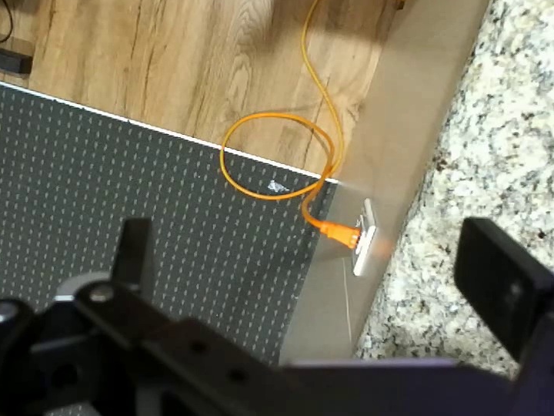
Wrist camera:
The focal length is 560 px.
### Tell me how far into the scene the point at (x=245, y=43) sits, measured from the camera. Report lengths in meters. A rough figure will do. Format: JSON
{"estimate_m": 1.2}

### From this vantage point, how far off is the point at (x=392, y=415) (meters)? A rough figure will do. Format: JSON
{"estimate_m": 0.1}

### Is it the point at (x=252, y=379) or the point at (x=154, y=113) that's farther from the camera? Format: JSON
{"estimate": "point at (x=154, y=113)"}

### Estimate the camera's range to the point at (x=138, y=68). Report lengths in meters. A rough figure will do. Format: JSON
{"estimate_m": 1.3}

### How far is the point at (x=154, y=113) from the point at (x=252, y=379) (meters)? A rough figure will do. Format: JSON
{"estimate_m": 1.3}

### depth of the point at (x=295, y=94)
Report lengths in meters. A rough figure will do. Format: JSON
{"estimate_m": 1.3}

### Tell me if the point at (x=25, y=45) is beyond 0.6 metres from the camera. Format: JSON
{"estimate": true}

